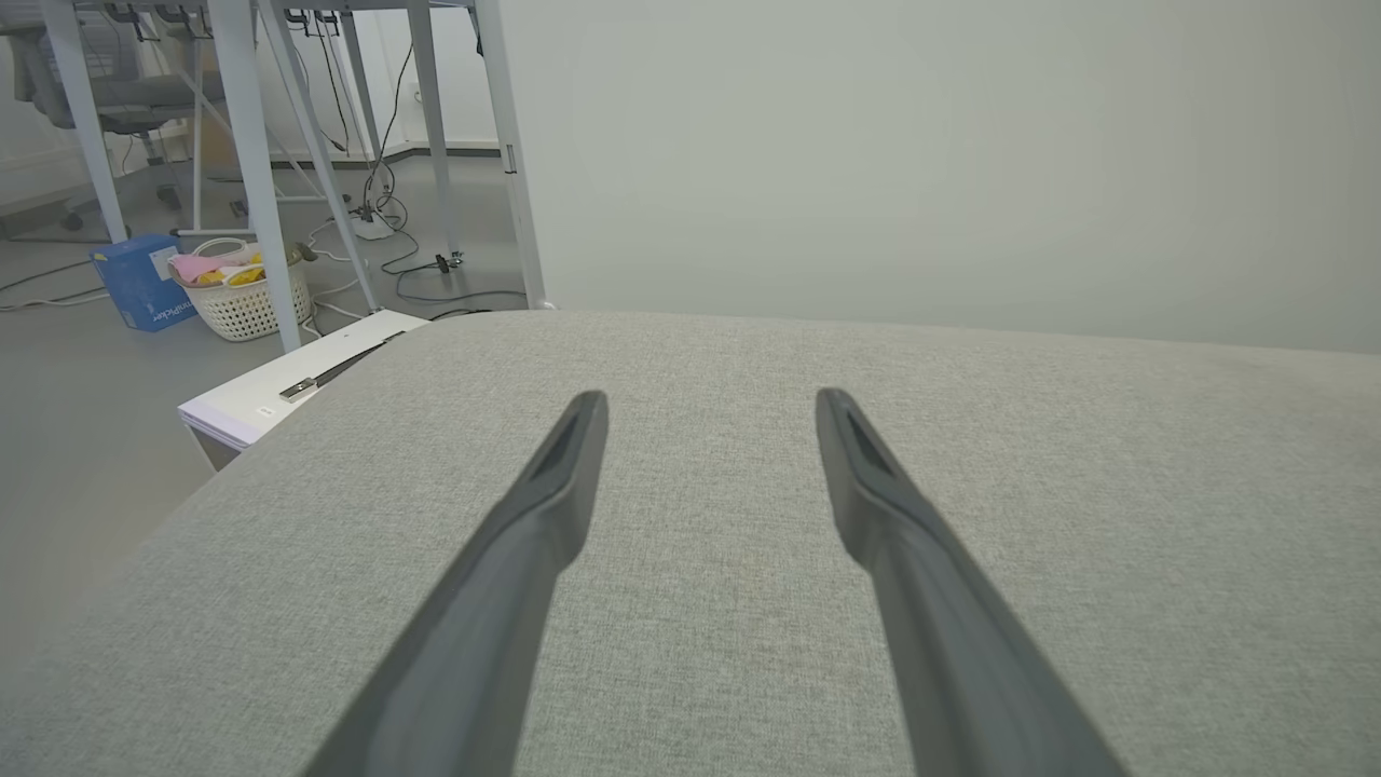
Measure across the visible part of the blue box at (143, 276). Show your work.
Actual span: about 23.0 cm
Edges: (131, 237), (160, 329)
Span in pixels = sqrt((160 - 131)^2 + (329 - 237)^2) = 96 px
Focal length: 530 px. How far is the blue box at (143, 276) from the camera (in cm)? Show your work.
Distance = focal length * actual span / span in pixels = 530 * 23.0 / 96 = 127.0 cm
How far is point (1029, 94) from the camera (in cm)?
52.5
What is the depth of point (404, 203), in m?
2.172
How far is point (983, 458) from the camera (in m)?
0.288
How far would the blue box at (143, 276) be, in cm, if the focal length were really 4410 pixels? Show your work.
Distance = focal length * actual span / span in pixels = 4410 * 23.0 / 96 = 1056.6 cm
